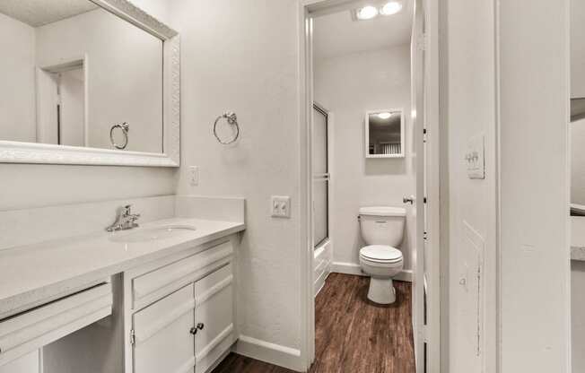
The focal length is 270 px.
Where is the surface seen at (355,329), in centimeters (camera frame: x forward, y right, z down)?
(189, 45, 101)

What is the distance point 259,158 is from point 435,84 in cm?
95

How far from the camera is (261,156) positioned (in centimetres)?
157

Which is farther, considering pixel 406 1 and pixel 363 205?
pixel 363 205

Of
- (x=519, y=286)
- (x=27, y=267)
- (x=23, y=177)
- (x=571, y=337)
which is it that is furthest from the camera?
(x=23, y=177)

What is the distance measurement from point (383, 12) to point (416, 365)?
2.52 m

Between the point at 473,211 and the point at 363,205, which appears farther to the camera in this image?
the point at 363,205

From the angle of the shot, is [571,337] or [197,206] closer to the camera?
[571,337]

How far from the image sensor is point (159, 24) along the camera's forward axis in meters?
1.67

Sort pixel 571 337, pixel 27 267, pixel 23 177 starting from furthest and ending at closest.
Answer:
pixel 23 177 > pixel 27 267 > pixel 571 337

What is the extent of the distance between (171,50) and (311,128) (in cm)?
109

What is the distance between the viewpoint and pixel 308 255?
1519 millimetres

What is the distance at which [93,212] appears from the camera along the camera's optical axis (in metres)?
1.36

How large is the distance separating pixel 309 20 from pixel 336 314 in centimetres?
204

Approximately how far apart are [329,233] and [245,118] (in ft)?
5.97

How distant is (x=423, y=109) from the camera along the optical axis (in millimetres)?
1438

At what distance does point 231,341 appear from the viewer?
1.55 meters

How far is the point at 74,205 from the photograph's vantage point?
1.27 meters

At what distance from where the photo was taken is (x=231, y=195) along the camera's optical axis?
64.7 inches

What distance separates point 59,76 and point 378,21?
2.36 meters

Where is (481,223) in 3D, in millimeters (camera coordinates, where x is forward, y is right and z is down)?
(617, 434, 86)

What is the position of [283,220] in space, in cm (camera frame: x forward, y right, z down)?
(153, -5, 19)

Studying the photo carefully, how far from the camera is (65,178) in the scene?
4.15ft
